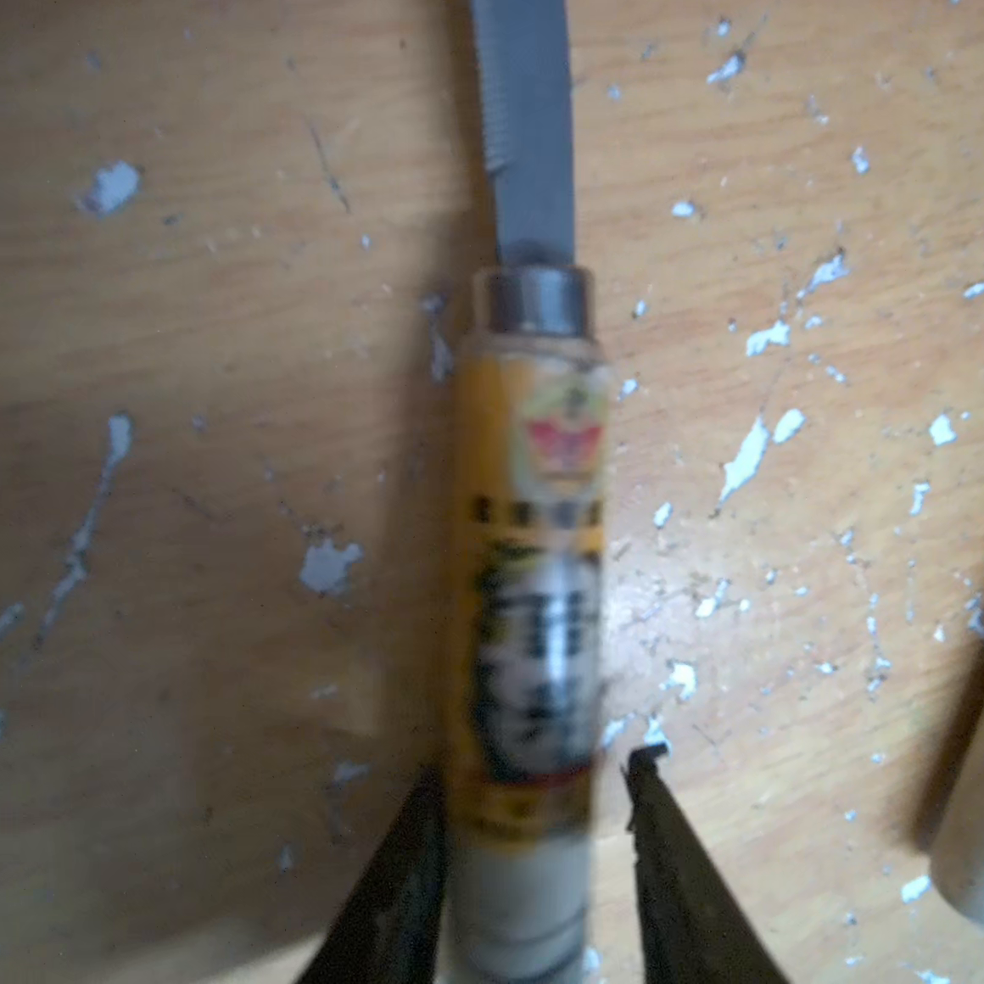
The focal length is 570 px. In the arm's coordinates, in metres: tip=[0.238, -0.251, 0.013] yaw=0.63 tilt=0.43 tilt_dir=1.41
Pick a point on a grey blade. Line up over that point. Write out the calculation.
Grey blade: pixel (522, 35)
Spot straight below the gripper: (529, 804)
Offset right in the image ≈ -0.002 m
Offset up in the image ≈ 0.106 m
Image right, in the arm's axes = (cos(yaw), sin(yaw)) = (cos(0.63), sin(0.63)) = (0.808, 0.589)
Image up, in the arm's axes = (-sin(yaw), cos(yaw)) = (-0.589, 0.808)
Move = offset right × image right + offset up × image up = -0.002 × (0.808, 0.589) + 0.106 × (-0.589, 0.808) = (-0.064, 0.084) m
Target = tip + move = (0.238, -0.251) + (-0.064, 0.084) = (0.174, -0.167) m
Distance to move = √((-0.064)² + 0.084²) = 0.106 m
Lined up before the move (within 0.02 m)? 0.106 ≥ 0.02, so no
